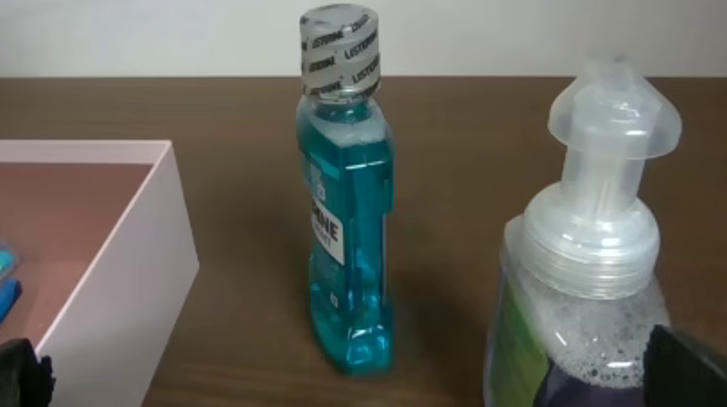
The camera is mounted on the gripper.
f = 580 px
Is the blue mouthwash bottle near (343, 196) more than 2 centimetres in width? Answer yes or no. yes
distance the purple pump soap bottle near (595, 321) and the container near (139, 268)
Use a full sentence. Between the purple pump soap bottle near (595, 321) and the container, the distance is 20.0 centimetres.
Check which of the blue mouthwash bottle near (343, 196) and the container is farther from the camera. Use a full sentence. Of the blue mouthwash bottle near (343, 196) and the container, the more remote from the camera is the container.
